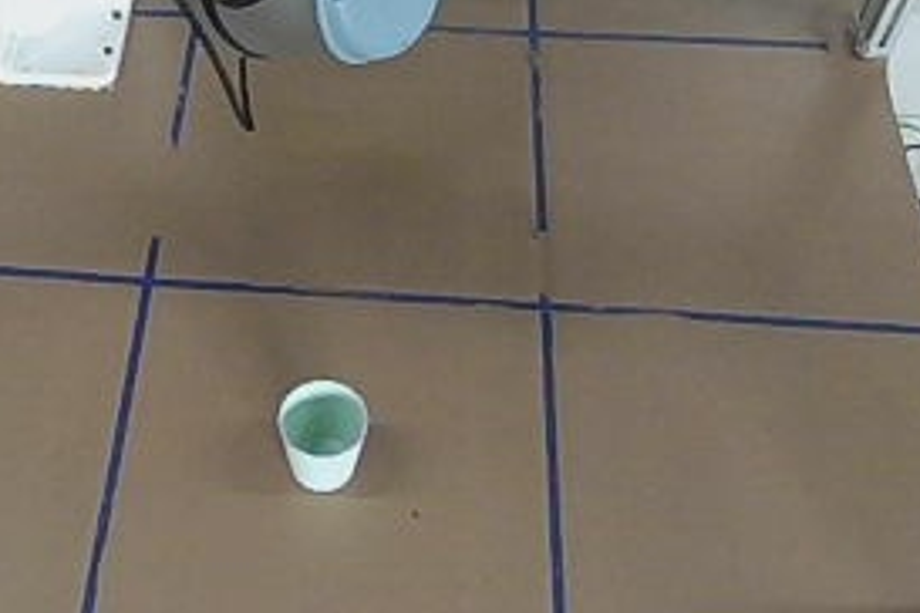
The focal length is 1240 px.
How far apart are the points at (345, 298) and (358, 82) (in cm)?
30.4
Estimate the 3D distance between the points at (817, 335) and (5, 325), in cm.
79.6
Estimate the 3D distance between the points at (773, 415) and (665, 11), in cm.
56.7
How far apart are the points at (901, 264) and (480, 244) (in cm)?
42.7
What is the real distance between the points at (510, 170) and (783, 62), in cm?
37.1
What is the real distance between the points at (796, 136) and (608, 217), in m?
0.25
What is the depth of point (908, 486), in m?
1.12
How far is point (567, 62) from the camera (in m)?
1.44
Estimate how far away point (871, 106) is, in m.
1.40
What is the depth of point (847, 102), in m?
1.40
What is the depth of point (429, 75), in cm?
142.1
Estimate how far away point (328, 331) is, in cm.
122.0
